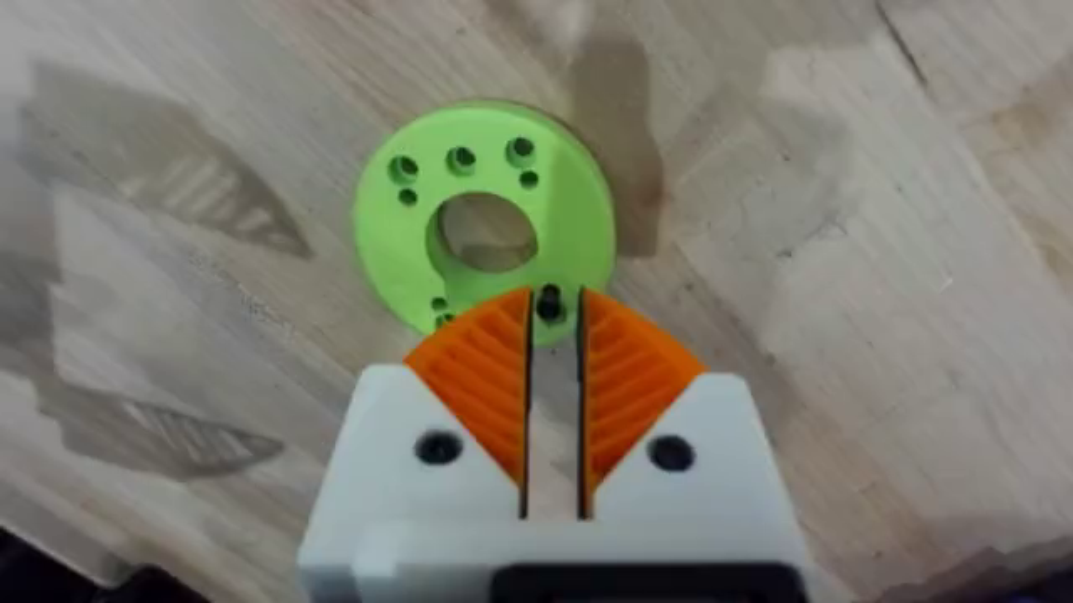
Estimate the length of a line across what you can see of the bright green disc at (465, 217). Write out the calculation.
Real size ≈ 8.5 cm
Edge pixels: (355, 206), (613, 232)
Size in the image = √((613 − 355)² + (232 − 206)²) = 259 px
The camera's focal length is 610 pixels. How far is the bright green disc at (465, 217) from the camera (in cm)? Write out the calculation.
Distance = focal length × real size / size in the image = 610 × 8.5 / 259 = 20.0 cm
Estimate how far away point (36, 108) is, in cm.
21.2
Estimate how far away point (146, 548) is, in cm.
31.8
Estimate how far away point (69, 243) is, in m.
0.24
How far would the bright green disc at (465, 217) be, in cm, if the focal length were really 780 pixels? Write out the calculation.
Distance = focal length × real size / size in the image = 780 × 8.5 / 259 = 25.6 cm
